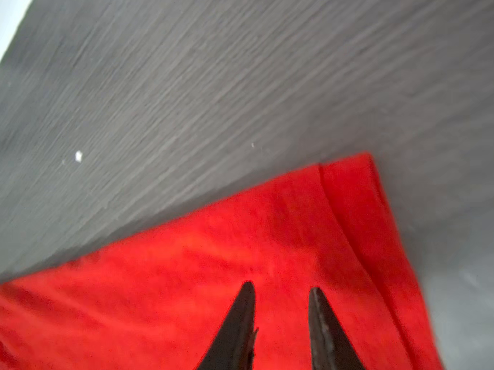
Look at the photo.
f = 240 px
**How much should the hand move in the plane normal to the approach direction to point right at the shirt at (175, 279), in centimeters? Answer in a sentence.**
Aligning the claw with the shirt at (175, 279) in the gripper frame takes 6.1cm to the left and 3.4cm down.

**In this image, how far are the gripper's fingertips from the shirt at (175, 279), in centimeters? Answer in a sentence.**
Measured at the fingertips, my distance to the shirt at (175, 279) is 7.9cm.

